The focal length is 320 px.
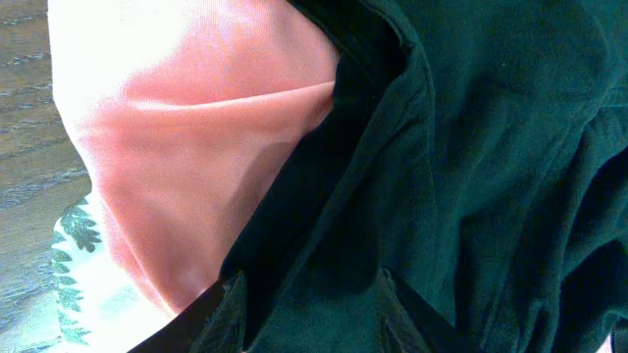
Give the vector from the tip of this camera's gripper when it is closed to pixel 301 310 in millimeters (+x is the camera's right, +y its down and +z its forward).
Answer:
(-3, 9, 8)

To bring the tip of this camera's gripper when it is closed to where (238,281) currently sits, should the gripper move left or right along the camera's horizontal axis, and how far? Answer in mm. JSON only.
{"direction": "left", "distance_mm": 19}

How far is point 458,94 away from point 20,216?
0.151 metres

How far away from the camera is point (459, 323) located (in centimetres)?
11.3

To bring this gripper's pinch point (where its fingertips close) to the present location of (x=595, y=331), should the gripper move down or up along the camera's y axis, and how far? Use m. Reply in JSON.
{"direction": "down", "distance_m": 0.021}

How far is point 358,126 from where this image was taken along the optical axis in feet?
0.323

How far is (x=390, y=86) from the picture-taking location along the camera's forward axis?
9.5cm

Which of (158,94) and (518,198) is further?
(518,198)

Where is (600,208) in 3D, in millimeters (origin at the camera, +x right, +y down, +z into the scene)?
(112, 13, 122)

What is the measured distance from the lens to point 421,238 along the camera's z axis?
0.101 m

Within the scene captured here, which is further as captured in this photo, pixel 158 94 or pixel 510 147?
pixel 510 147

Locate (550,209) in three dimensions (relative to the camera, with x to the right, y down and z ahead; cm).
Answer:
(8.2, 1.2, 10.8)

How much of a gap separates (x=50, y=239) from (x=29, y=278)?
0.049 feet

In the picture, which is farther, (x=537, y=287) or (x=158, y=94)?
(x=537, y=287)

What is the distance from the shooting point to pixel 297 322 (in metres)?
0.103

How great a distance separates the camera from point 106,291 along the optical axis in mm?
90

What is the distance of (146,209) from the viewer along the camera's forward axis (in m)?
0.087

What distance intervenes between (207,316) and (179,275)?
0.031 meters

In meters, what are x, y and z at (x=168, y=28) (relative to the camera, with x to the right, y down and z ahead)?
(-0.039, -0.040, 0.086)

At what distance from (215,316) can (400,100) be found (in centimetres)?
7.7

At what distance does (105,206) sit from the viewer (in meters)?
0.086

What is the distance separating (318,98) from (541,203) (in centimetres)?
8.5

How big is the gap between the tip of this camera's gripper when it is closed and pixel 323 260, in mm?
12

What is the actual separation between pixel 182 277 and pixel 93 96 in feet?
0.178

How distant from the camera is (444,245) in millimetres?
107
